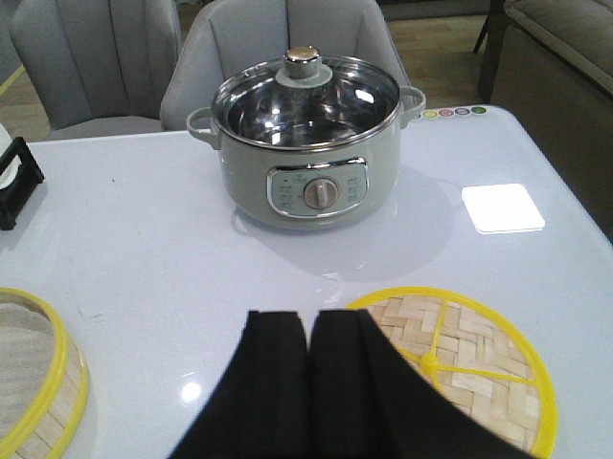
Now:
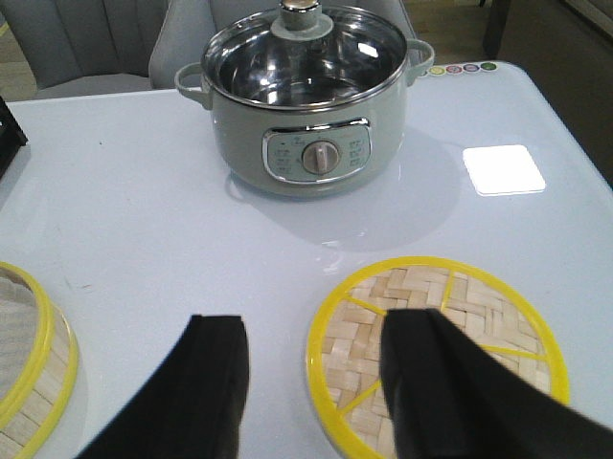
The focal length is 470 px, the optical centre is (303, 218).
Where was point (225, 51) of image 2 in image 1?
[233, 96]
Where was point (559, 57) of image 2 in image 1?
[549, 101]
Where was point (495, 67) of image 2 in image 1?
[485, 111]
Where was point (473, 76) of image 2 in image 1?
[464, 119]
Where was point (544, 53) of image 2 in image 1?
[535, 97]
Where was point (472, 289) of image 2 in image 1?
[465, 317]
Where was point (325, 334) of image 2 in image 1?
hidden
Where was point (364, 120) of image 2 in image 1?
[361, 160]
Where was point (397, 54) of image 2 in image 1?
[392, 100]
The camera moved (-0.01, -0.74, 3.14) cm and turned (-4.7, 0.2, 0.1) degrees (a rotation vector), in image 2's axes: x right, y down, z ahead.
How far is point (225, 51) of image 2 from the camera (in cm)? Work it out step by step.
In image 1: (233, 96)
Lens distortion: small
Without the rotation = (233, 96) rotated by (4.7, -0.2, -0.1) degrees = (229, 54)
Shift in x = 229 - 225 = 4 px, too small to triangulate
Estimated depth ≈ 57.0 cm
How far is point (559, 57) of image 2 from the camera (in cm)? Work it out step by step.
In image 1: (549, 101)
Lens distortion: small
Without the rotation = (549, 101) rotated by (4.7, -0.2, -0.1) degrees = (553, 59)
Shift in x = 553 - 559 = -6 px, too small to triangulate
Estimated depth ≈ 128.3 cm
